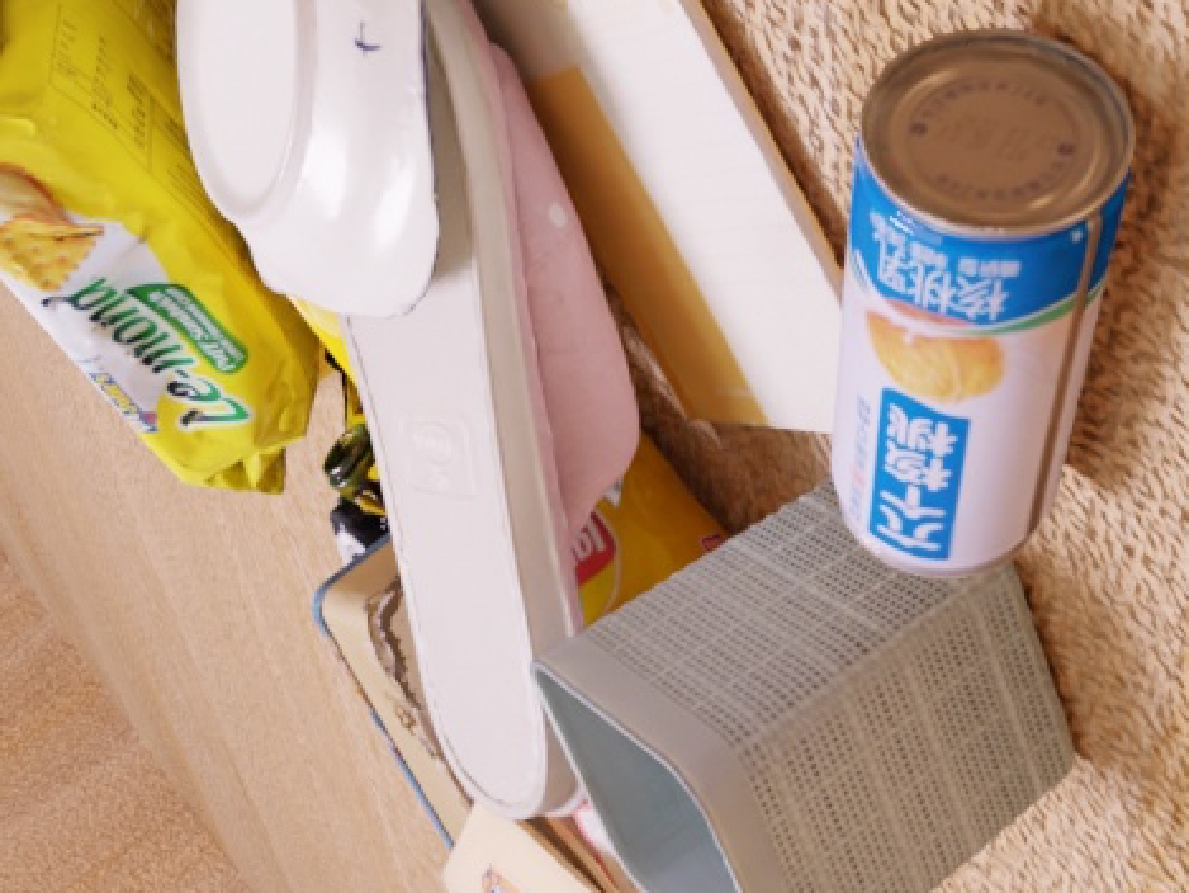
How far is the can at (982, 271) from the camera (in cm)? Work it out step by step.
Edges: (1016, 31), (926, 574)
Actual span ≈ 11.9 cm
Span in pixels = √((1016 − 926)² + (574 − 31)²) = 550 px
Focal length ≈ 2330 px
Distance = focal length × actual span / span in pixels = 2330 × 11.9 / 550 = 50.4 cm
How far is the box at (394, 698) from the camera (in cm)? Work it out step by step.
Edges: (356, 557), (450, 849)
Actual span ≈ 13.4 cm
Span in pixels = √((450 − 356)² + (849 − 557)²) = 307 px
Distance = focal length × actual span / span in pixels = 2330 × 13.4 / 307 = 101.7 cm
